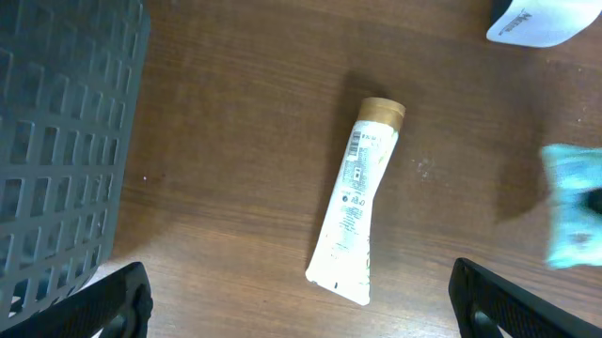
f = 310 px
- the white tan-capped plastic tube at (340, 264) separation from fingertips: 242 millimeters
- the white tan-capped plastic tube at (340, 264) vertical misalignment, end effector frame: 160 millimeters down
